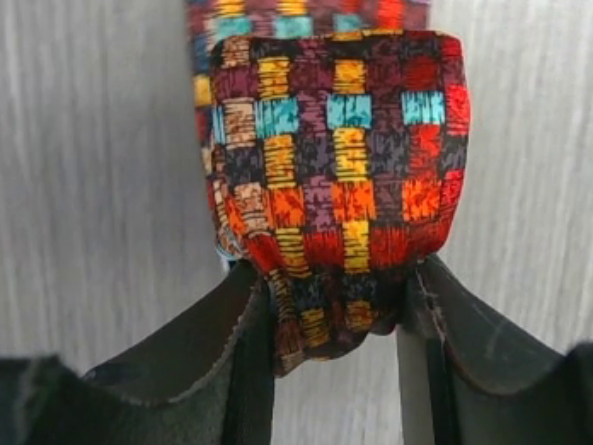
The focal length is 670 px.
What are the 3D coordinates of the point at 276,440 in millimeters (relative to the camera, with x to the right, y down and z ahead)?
(-5, 59, 190)

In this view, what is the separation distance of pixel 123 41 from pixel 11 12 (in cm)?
2.5

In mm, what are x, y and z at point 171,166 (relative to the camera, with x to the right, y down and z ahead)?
(-29, -14, 161)

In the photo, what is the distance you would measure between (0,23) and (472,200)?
0.12 metres

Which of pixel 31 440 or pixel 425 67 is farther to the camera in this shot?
pixel 425 67

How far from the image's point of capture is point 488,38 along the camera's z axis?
0.482ft

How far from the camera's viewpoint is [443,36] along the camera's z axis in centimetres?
11.0

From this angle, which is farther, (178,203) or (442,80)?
(178,203)

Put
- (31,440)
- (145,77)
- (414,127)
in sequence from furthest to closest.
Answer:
(145,77) → (414,127) → (31,440)

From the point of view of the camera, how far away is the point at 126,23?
0.490 ft

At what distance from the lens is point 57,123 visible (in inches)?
6.25

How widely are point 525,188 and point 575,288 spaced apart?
3.2 centimetres

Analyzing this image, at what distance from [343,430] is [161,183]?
0.08 meters

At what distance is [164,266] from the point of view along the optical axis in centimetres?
17.2

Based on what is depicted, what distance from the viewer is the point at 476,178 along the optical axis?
160 mm

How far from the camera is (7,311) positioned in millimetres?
178

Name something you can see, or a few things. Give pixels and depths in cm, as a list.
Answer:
- small coil (333, 150): 10.8 cm

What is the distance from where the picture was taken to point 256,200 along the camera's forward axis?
0.360ft
